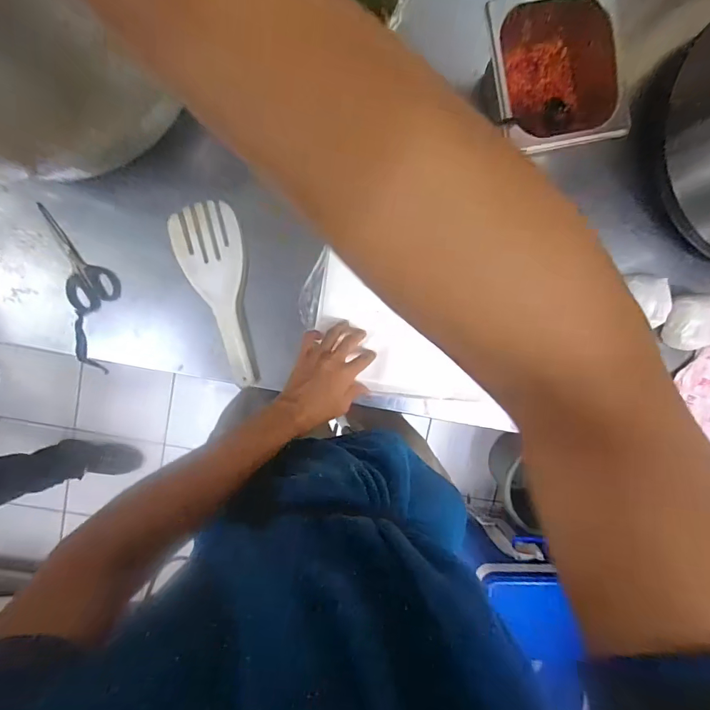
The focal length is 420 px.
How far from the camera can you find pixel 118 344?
62.9 centimetres

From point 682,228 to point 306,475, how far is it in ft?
2.142

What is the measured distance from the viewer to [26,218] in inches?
23.98

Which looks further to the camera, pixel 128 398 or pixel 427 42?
pixel 128 398

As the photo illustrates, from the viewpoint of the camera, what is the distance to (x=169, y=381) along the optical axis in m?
1.509

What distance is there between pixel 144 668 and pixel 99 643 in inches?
1.27

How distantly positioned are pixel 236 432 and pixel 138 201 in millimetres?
368

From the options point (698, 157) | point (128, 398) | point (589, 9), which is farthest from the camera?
point (128, 398)

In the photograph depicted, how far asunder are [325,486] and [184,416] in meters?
1.234

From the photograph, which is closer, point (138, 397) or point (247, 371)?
point (247, 371)

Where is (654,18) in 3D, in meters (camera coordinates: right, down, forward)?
(0.512, -0.572, 0.727)

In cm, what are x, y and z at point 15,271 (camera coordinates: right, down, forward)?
(-47.9, -11.6, 61.9)

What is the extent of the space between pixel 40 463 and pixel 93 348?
3.189ft

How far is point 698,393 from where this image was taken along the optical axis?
638mm

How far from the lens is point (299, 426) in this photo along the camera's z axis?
20.26 inches

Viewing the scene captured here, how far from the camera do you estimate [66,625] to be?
0.889 feet

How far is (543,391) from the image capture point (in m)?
0.155

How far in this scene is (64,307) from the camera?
2.048 feet

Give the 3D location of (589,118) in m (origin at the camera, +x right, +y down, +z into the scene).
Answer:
(0.317, -0.316, 0.571)

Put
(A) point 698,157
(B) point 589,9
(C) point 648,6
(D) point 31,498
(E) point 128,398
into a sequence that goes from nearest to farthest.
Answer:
(B) point 589,9 < (A) point 698,157 < (C) point 648,6 < (D) point 31,498 < (E) point 128,398

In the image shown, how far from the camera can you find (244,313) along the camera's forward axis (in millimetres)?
624

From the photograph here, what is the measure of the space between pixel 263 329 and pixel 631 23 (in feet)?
2.765

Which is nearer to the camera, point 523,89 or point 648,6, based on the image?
point 523,89
